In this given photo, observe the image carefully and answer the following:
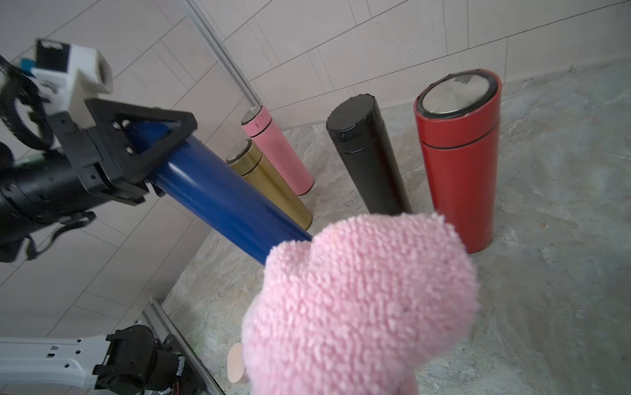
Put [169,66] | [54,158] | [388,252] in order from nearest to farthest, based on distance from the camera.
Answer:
[388,252], [54,158], [169,66]

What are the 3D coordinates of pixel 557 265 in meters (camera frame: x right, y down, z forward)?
(0.298, 0.061, 0.260)

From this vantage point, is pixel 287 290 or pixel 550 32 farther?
pixel 550 32

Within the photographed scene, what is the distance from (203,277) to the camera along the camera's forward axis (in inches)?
24.87

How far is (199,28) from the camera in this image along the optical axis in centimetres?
71.7

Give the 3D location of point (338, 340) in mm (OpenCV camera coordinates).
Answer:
(7, 27, 49)

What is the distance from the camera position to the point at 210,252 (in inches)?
27.03

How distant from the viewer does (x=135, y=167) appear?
0.620ft

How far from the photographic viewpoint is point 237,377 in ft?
1.24

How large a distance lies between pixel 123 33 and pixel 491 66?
914 mm

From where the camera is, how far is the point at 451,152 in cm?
20.4

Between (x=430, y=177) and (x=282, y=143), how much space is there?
34.6cm

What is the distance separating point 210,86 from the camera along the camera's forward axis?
784 mm

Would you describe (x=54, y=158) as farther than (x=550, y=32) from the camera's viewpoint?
No

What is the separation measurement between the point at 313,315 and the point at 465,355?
312mm

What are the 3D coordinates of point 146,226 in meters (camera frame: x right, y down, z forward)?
(-0.498, 0.049, 0.694)

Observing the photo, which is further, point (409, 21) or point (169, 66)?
point (169, 66)

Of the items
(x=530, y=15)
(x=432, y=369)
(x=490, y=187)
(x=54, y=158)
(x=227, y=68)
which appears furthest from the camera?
(x=227, y=68)

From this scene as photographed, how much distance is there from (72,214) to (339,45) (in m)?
0.60

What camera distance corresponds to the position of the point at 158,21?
0.66 m

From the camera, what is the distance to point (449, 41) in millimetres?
454

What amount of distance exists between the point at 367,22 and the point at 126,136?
0.53m

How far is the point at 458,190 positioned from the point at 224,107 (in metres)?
0.82
